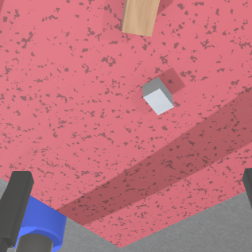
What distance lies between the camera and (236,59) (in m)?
0.344

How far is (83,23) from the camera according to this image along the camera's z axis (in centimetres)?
31.7

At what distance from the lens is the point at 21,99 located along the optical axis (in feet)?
1.259

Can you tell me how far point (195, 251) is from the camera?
217.3cm

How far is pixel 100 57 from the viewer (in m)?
0.344

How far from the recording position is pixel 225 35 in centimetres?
32.5

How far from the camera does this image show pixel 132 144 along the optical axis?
1.424 feet
